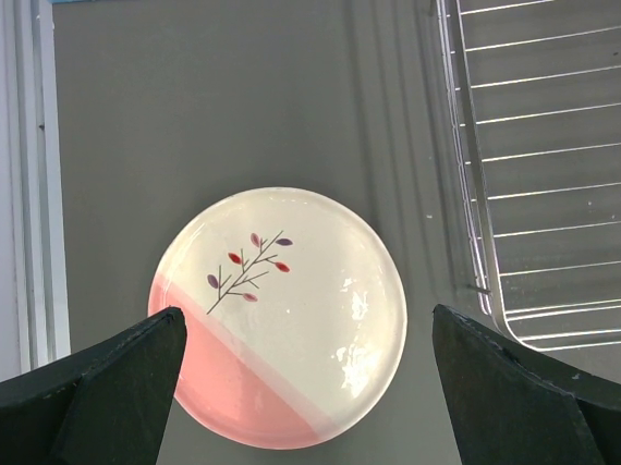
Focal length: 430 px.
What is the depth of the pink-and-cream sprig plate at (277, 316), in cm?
34.5
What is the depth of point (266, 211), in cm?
35.3
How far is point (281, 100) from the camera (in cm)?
36.5
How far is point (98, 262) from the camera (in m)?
0.370
